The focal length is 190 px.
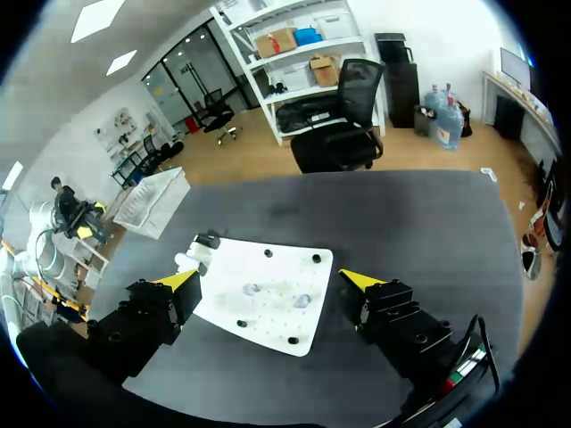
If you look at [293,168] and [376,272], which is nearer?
[376,272]

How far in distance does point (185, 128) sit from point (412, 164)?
16.990ft

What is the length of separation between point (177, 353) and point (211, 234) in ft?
0.880

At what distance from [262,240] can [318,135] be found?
1045 mm

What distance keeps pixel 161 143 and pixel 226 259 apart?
17.249 feet

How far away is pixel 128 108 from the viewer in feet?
10.425

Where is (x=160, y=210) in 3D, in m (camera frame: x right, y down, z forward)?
(-0.339, 0.009, 0.485)

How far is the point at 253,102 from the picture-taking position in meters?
3.575

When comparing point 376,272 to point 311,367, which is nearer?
point 311,367

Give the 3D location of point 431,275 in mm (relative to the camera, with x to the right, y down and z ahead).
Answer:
(214, 92, 180)

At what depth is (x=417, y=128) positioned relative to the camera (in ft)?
4.528

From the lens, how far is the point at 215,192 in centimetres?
51.3

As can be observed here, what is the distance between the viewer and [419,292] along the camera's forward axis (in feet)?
0.574

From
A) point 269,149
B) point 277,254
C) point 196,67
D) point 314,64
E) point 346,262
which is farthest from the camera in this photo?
point 196,67

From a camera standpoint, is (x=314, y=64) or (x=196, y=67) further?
(x=196, y=67)

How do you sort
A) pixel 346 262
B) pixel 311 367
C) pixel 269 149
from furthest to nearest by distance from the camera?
pixel 269 149
pixel 346 262
pixel 311 367

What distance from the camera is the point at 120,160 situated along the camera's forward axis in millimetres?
3255

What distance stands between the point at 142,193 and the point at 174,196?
31.5 cm

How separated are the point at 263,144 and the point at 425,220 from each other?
227.6 cm

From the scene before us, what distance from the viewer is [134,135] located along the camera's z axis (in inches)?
138.94

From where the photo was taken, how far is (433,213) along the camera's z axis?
233mm

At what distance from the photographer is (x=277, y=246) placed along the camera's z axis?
0.310 m

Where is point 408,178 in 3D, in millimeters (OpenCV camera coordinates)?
(257, -56, 297)
